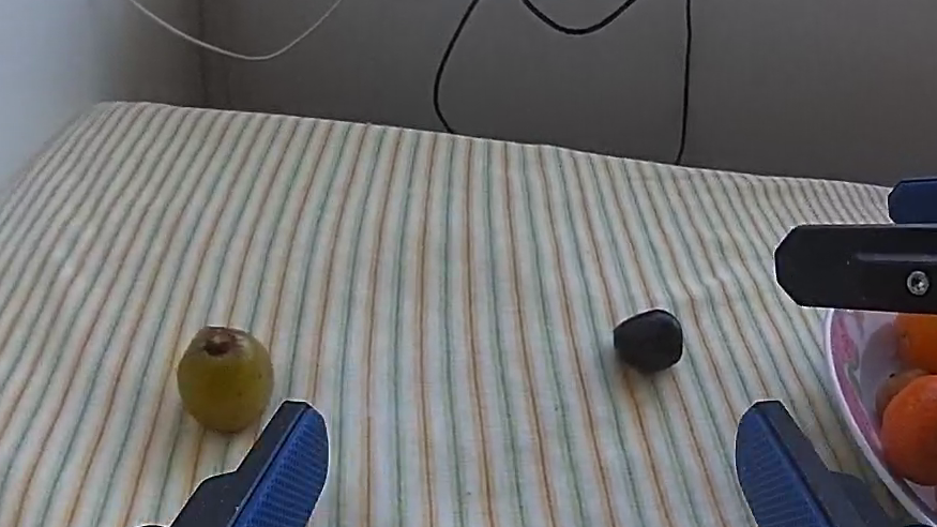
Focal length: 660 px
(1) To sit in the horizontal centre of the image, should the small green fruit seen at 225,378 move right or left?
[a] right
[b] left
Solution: a
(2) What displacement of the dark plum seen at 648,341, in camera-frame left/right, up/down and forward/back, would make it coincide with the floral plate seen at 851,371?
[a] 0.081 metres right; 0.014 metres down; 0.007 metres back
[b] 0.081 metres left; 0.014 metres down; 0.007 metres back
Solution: a
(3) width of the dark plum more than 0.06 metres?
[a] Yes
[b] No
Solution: b
